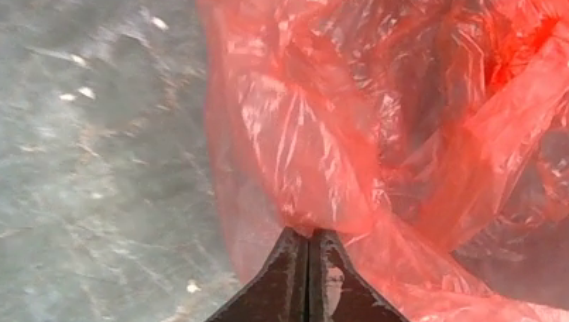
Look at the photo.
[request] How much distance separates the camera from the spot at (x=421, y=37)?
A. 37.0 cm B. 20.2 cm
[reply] B
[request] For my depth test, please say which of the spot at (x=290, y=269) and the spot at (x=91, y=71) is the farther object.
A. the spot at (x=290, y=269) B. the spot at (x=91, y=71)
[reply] B
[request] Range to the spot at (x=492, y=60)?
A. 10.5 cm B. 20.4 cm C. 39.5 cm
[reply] B
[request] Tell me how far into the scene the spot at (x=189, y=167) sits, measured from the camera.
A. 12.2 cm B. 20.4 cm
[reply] B
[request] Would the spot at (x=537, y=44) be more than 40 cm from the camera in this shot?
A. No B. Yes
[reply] A
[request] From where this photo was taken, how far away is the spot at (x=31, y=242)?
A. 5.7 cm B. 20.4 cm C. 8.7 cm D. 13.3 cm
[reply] B
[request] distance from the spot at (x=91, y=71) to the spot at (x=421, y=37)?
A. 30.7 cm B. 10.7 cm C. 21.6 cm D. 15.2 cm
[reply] B
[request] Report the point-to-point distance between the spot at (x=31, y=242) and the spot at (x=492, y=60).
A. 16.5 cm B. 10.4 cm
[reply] A
